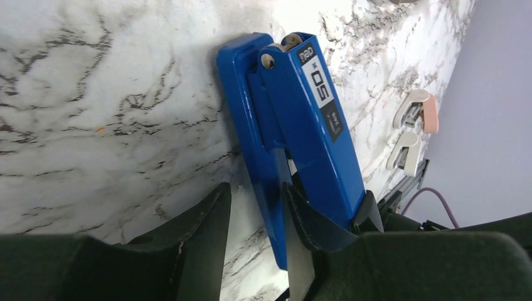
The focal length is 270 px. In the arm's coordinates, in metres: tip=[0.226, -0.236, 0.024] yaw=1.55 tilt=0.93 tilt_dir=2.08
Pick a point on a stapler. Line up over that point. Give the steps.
Stapler: pixel (288, 118)
Going straight down, the gripper lands at: (255, 188)
Error right in the picture ≈ -0.013 m, after correcting for the viewing angle (in raw pixels, the point is right of the landing spot)
Error up in the picture ≈ 0.050 m
Picture right, in the arm's axes = (cos(yaw), sin(yaw)) = (cos(1.55), sin(1.55)) = (0.021, 1.000)
Picture up, in the arm's axes = (-sin(yaw), cos(yaw)) = (-1.000, 0.021)
Move = error right × picture right + error up × picture up = -0.013 × (0.021, 1.000) + 0.050 × (-1.000, 0.021) = (-0.050, -0.012) m
Target = tip + move = (0.226, -0.236) + (-0.050, -0.012) = (0.176, -0.248) m
Length of the move = √((-0.050)² + (-0.012)²) = 0.051 m
Lined up already (within 0.02 m)? 0.051 ≥ 0.02, so no
